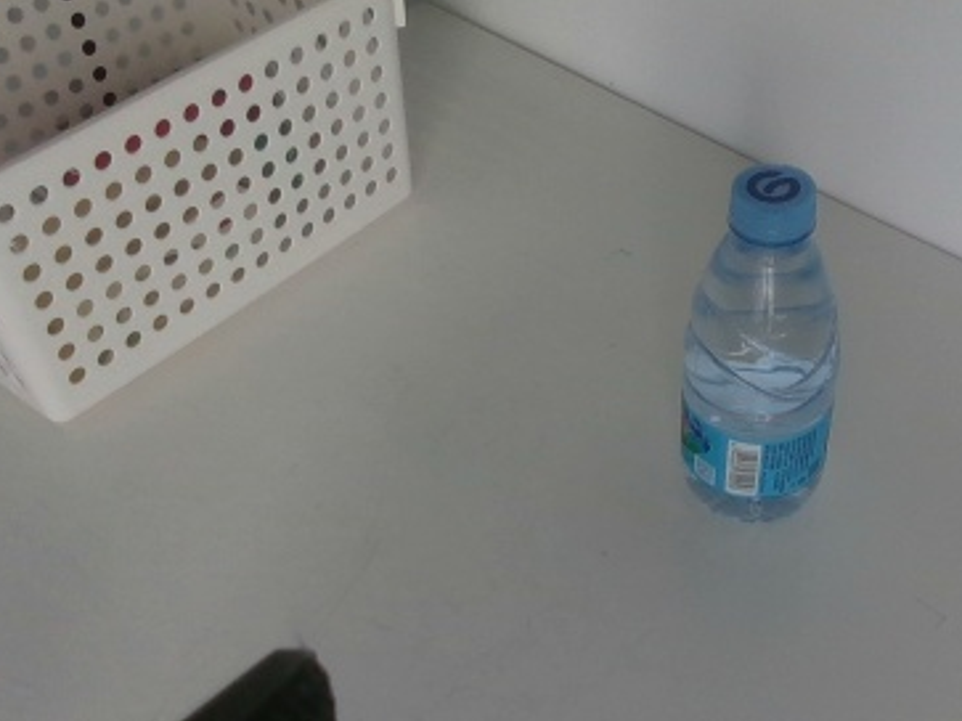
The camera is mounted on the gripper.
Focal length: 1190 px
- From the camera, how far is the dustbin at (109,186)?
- approx. 20.7in
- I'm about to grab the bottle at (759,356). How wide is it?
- approx. 2.4in
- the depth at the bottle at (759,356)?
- approx. 18.0in
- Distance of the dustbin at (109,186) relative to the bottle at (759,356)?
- approx. 11.6in
